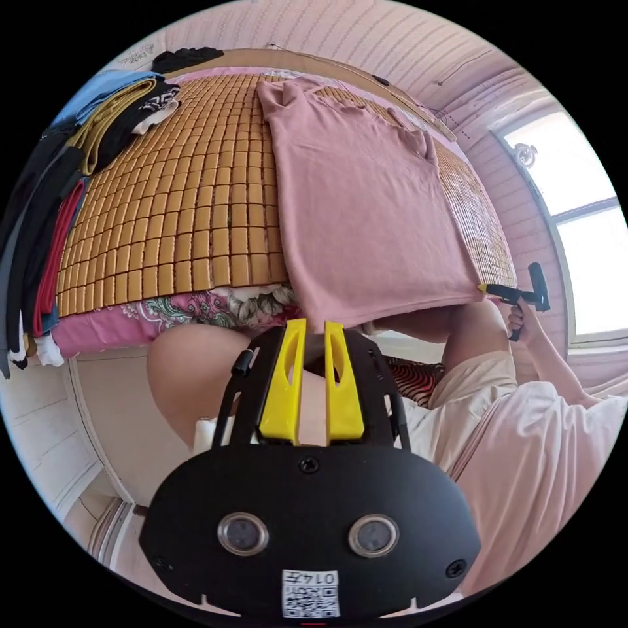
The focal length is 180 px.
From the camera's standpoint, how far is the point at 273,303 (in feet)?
0.785

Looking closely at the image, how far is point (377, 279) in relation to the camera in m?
0.285

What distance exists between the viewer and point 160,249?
0.176 metres

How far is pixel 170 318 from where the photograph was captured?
197mm

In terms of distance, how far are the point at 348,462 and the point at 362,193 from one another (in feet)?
1.218

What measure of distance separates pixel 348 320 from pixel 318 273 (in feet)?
0.266

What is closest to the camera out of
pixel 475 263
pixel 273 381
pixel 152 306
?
pixel 273 381

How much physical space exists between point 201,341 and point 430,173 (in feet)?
2.269

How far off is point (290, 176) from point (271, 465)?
0.336 m

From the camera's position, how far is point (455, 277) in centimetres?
36.4

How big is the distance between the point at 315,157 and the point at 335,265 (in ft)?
0.717

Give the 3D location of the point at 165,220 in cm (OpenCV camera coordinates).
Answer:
(-20.8, -13.7, 17.7)

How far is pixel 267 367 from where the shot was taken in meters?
0.085

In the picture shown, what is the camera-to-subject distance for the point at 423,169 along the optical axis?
1.239 feet

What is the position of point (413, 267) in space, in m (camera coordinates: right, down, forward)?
(0.182, -0.102, 0.314)

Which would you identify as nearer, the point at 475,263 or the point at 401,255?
the point at 401,255

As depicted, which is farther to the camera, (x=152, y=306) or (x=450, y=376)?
(x=450, y=376)

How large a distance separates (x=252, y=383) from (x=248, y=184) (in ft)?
0.929

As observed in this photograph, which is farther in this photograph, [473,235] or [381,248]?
[473,235]

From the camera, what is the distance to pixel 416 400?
317 mm

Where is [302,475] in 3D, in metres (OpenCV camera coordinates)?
(-0.004, 0.045, 0.043)

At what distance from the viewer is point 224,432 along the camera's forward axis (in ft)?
0.192

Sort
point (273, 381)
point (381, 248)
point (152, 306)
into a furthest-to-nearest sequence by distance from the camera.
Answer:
point (381, 248), point (152, 306), point (273, 381)
